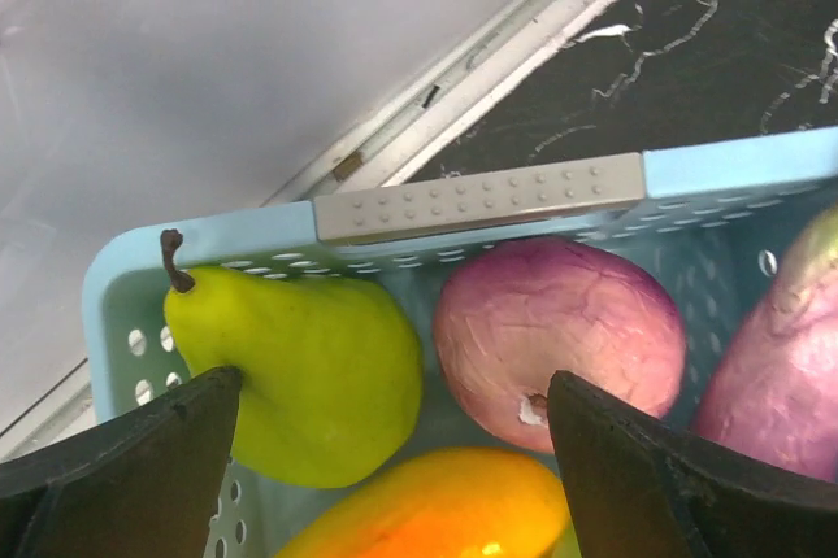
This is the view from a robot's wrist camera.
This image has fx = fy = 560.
Which way is the basket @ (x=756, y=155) from the gripper, left or right?
Right
find the forward offset of the basket from the fingertips along the approach axis
Approx. 28 mm
How far must the fingertips go to be at the pear?
Approx. 20 mm
